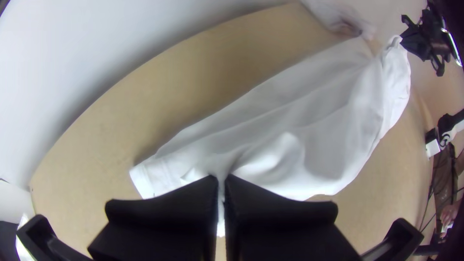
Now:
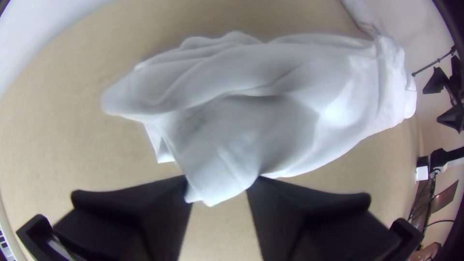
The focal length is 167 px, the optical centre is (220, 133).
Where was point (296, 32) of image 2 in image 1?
[258, 77]
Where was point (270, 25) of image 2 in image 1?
[233, 81]
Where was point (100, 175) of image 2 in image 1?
hidden
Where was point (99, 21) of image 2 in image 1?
[102, 110]
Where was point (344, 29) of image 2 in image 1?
[311, 44]
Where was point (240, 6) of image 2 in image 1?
[206, 71]
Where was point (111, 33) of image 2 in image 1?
[115, 122]
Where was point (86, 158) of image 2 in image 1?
hidden
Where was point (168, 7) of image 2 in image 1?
[150, 90]
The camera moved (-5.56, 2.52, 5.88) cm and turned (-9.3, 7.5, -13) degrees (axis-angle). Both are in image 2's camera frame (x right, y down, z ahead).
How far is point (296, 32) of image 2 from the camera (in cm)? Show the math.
Same point in image 1: (258, 77)
Lens distortion: too large to triangulate
Estimated depth ≈ 18.6 cm
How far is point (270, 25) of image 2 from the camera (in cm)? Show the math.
Same point in image 1: (233, 81)
Lens distortion: too large to triangulate
Estimated depth ≈ 17.9 cm
